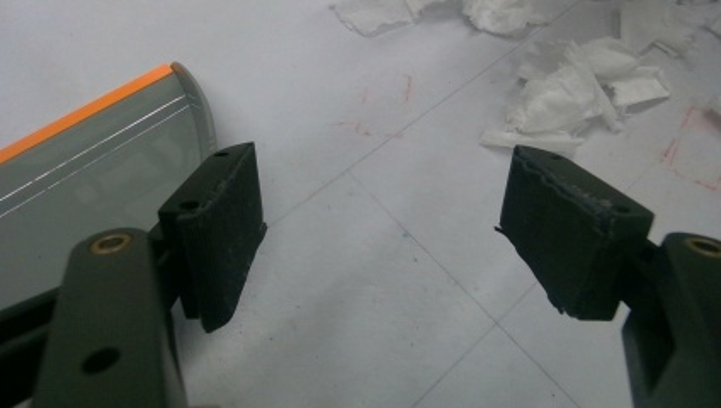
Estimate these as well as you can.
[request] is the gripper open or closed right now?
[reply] The gripper is open, with a wide gap between its fingers.
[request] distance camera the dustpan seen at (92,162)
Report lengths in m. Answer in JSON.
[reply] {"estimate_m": 0.187}
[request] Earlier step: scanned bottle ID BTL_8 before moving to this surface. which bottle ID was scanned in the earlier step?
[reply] The bottle ID scanned was BTL_8.
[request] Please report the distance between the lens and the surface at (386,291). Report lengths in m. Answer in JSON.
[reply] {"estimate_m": 0.151}
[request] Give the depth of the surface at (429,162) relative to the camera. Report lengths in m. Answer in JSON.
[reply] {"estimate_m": 0.178}
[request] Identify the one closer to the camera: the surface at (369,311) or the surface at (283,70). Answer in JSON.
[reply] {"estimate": "surface at (369,311)"}
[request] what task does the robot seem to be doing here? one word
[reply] Cleaning
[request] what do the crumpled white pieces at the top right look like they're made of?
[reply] They look like thin tissue or paper towel.
